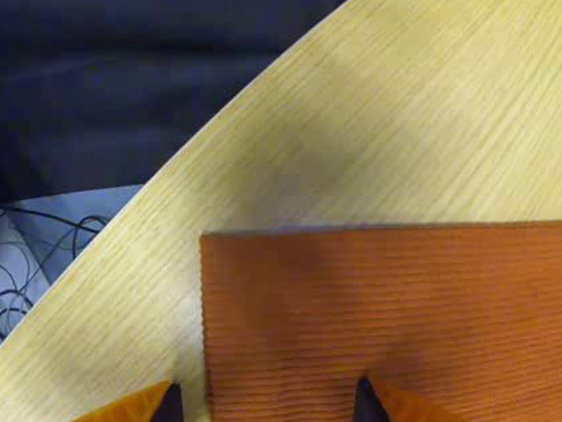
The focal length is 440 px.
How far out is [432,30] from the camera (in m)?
0.160

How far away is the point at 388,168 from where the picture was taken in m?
0.152

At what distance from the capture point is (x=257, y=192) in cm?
14.7

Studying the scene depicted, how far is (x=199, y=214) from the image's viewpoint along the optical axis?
0.475ft

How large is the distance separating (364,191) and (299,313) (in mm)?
53

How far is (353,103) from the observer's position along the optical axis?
0.504 ft

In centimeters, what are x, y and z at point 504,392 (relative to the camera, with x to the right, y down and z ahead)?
(8.9, 8.2, 14.1)

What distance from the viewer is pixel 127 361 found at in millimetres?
138

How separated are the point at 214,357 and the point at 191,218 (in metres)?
0.055

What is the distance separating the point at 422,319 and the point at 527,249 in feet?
0.178

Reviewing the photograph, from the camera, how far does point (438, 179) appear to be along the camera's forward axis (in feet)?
0.501

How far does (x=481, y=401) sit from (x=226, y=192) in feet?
0.437

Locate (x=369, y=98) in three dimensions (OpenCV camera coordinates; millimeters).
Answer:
(33, -48, 154)

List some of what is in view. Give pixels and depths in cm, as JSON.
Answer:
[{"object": "cuff", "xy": [278, 396], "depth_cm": 13.8}]

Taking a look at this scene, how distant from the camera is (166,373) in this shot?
0.453ft
